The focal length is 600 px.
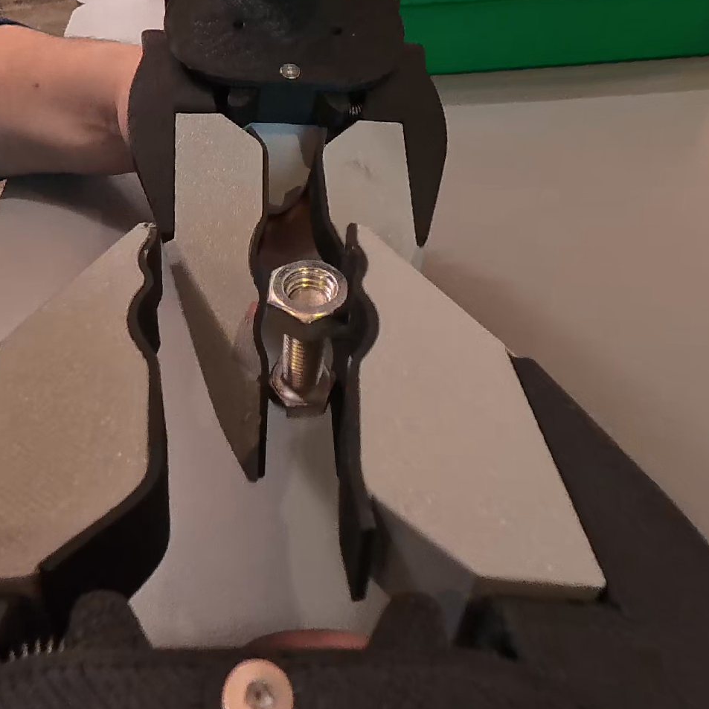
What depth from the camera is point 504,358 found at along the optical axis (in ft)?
0.33

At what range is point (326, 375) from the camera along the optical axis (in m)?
0.15

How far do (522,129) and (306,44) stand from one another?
0.772 ft

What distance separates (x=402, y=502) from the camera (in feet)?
0.24

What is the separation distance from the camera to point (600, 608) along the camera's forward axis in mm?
69

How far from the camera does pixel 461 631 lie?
0.239 ft

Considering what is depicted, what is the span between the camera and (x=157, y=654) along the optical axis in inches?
2.13

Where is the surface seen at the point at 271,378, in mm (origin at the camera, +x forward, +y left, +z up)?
(149, 22, -5)

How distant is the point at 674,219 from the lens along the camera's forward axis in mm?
323

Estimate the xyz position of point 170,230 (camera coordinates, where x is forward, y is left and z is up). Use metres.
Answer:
(0.148, 0.049, 0.033)

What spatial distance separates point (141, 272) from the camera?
0.11 meters

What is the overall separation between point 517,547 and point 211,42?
0.16 meters

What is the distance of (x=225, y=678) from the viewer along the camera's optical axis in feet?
0.17

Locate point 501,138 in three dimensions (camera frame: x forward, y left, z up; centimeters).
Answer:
(36.8, -8.4, 13.3)
